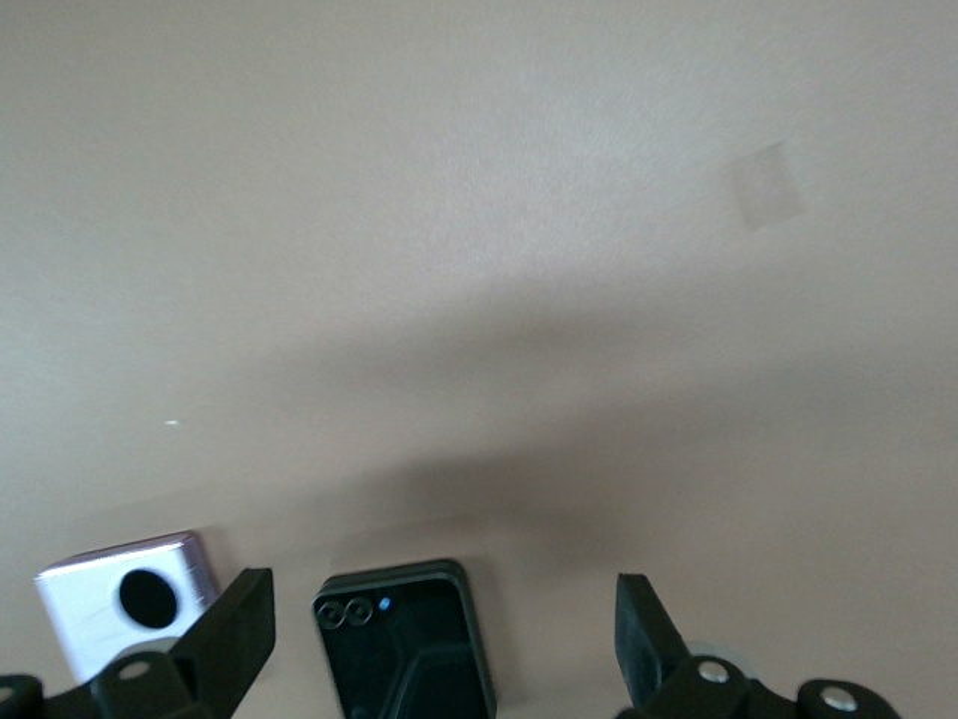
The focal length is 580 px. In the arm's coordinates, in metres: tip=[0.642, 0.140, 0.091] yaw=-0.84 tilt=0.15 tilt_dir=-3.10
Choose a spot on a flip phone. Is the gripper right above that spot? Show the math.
Flip phone: pixel (404, 641)
Spot straight below the gripper: (481, 460)
Gap right in the picture ≈ -0.035 m
Gap up in the picture ≈ -0.083 m
Picture right, in the arm's axes = (cos(yaw), sin(yaw)) = (cos(-0.84), sin(-0.84)) = (0.667, -0.745)
Picture up, in the arm's axes = (-sin(yaw), cos(yaw)) = (0.745, 0.667)
Move = gap right · picture right + gap up · picture up = -0.035 · (0.667, -0.745) + (-0.083) · (0.745, 0.667) = (-0.085, -0.029) m
Goal = tip + move = (0.642, 0.140) + (-0.085, -0.029) = (0.557, 0.111) m
Length of the move = √((-0.085)² + (-0.029)²) = 0.090 m
Lined up (within 0.02 m)? 0.090 ≥ 0.02, so no
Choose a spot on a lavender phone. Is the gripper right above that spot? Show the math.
Lavender phone: pixel (129, 601)
Spot straight below the gripper: (481, 460)
Gap right in the picture ≈ -0.166 m
Gap up in the picture ≈ -0.067 m
Picture right, in the arm's axes = (cos(yaw), sin(yaw)) = (cos(-0.84), sin(-0.84)) = (0.667, -0.745)
Picture up, in the arm's axes = (-sin(yaw), cos(yaw)) = (0.745, 0.667)
Move = gap right · picture right + gap up · picture up = -0.166 · (0.667, -0.745) + (-0.067) · (0.745, 0.667) = (-0.161, 0.079) m
Goal = tip + move = (0.642, 0.140) + (-0.161, 0.079) = (0.481, 0.219) m
Length of the move = √((-0.161)² + 0.079²) = 0.179 m
Lined up (within 0.02 m)? 0.179 ≥ 0.02, so no
